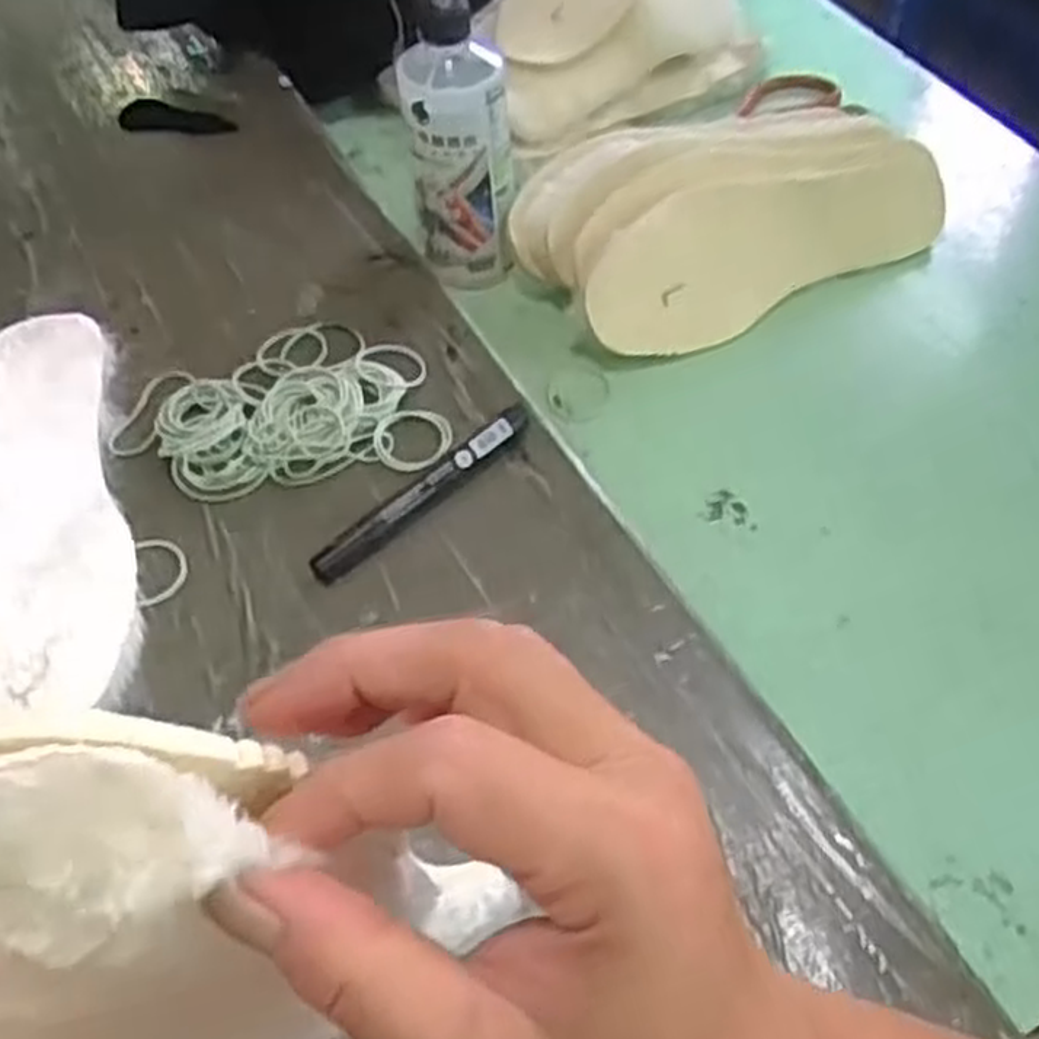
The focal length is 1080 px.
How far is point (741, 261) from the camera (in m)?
0.716
